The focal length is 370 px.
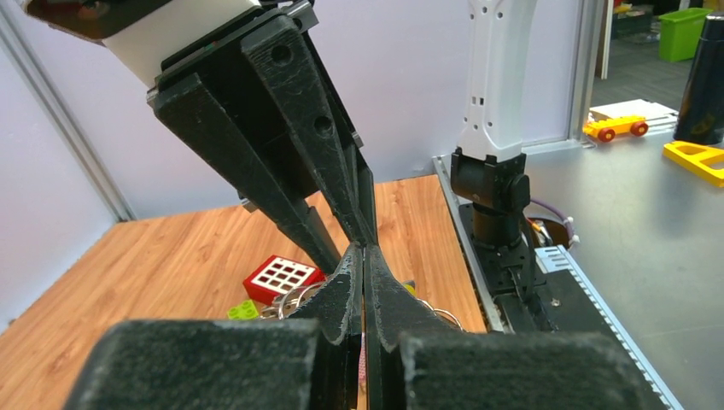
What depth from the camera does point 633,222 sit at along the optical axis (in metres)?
0.52

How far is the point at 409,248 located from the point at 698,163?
0.48m

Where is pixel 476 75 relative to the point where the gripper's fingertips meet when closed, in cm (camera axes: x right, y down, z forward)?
(12.1, -16.4, 25.6)

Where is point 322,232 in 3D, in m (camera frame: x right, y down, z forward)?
(-0.023, 0.012, 0.182)

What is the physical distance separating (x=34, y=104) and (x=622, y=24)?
535.6cm

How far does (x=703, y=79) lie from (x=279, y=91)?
30.45 inches

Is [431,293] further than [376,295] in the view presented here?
Yes

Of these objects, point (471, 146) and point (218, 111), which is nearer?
point (218, 111)

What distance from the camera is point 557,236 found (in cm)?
52.5

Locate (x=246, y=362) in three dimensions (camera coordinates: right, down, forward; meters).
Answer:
(-0.011, 0.013, 0.032)

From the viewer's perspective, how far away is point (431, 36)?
67.7cm

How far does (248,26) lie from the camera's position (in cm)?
14.2

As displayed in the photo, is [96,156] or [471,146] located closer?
[471,146]

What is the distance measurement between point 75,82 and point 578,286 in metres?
0.93

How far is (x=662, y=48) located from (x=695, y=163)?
158.67 inches

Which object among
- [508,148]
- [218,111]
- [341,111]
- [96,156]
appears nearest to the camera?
[218,111]

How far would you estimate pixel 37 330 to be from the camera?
55.0 centimetres

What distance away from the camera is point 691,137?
0.65 metres

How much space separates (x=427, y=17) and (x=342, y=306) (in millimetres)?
690

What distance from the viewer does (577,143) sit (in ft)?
2.42

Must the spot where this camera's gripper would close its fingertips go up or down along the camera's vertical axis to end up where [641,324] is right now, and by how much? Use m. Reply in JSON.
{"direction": "down", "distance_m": 0.104}

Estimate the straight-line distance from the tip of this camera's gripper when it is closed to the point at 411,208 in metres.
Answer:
0.51

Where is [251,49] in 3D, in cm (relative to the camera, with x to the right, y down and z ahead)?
(-4.3, -5.8, 13.5)

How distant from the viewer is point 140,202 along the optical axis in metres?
0.85

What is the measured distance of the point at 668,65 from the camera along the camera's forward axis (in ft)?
11.06

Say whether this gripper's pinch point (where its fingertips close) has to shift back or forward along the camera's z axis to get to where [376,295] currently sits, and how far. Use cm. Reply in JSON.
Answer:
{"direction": "back", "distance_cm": 5.6}

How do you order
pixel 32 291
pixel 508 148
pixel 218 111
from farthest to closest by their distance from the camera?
pixel 32 291, pixel 508 148, pixel 218 111
